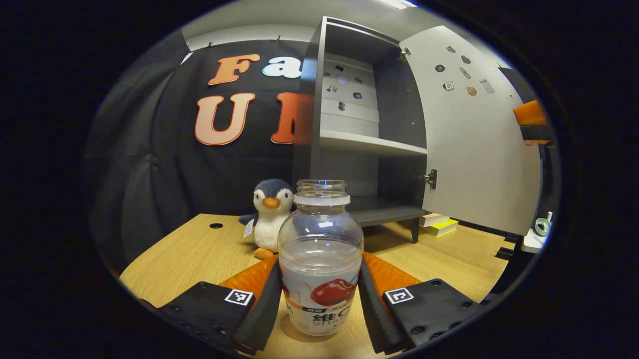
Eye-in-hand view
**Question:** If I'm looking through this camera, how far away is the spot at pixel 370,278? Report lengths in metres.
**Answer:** 0.087 metres.

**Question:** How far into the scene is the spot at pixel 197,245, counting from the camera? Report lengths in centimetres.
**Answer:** 33.9 centimetres.

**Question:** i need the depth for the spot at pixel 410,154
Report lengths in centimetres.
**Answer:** 42.0 centimetres.

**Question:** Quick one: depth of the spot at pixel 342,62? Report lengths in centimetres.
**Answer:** 57.8 centimetres.

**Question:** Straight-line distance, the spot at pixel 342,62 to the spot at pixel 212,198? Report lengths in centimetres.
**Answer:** 99.3 centimetres.

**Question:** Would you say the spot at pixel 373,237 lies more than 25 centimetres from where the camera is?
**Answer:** Yes.

